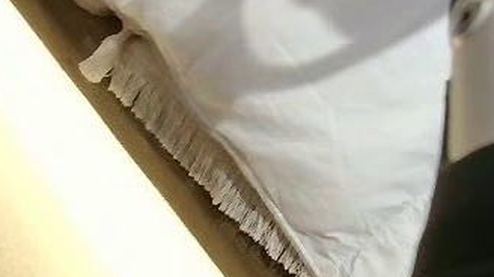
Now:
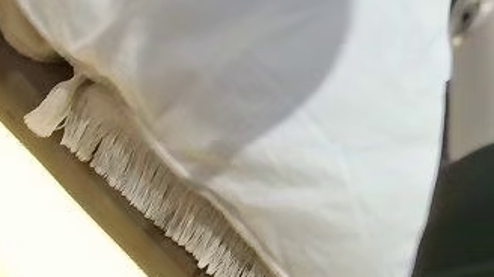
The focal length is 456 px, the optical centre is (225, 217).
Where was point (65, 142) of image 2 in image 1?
[112, 88]
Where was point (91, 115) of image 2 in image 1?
[134, 66]
